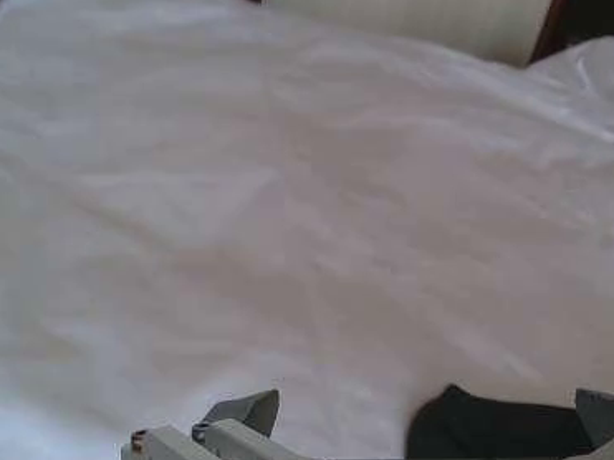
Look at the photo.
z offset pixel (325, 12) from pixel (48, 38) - 238.1 cm
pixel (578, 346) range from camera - 48.1 cm
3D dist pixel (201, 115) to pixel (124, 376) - 39.7 cm
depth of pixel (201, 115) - 70.4 cm
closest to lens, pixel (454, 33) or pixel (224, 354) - pixel (224, 354)
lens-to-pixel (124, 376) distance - 36.0 cm
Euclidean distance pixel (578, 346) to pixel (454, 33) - 316.5 cm
